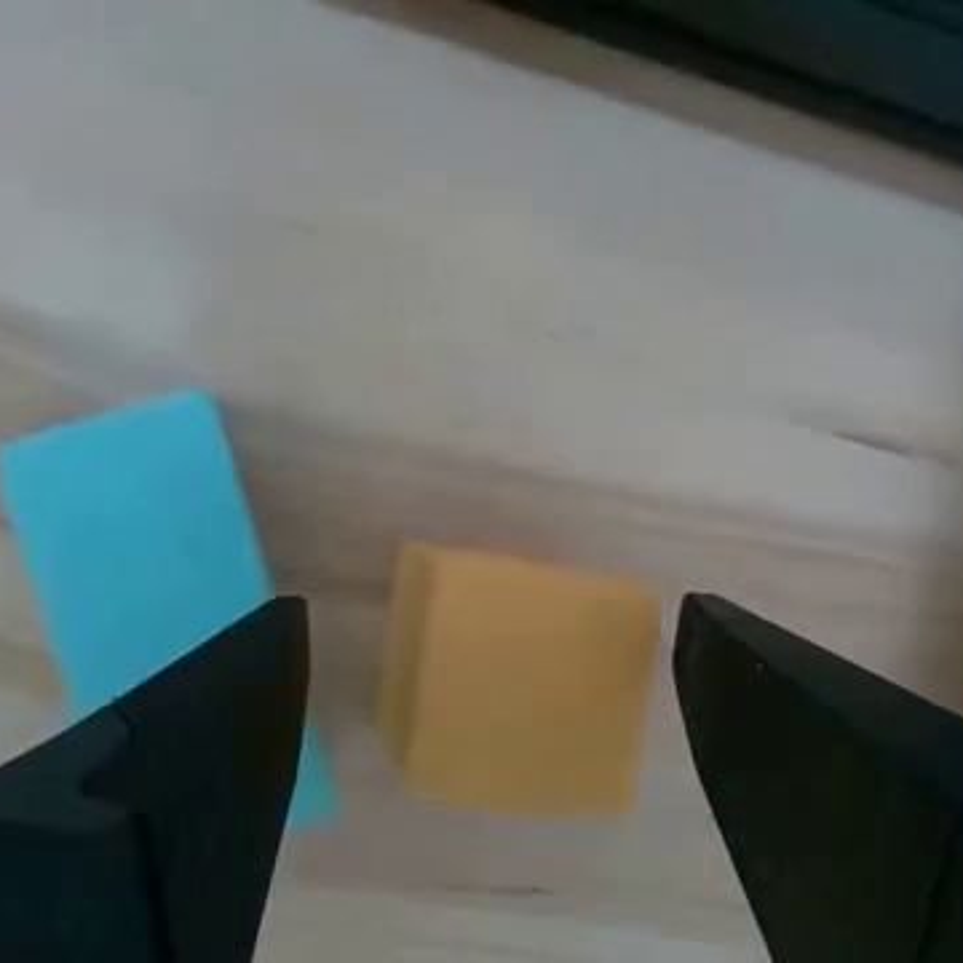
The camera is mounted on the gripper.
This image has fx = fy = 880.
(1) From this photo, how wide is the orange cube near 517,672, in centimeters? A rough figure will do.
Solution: around 4 cm
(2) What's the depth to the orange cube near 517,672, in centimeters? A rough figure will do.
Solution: around 11 cm
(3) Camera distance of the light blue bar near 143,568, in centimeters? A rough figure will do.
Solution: around 12 cm
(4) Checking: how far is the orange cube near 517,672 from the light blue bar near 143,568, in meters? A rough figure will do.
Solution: around 0.05 m
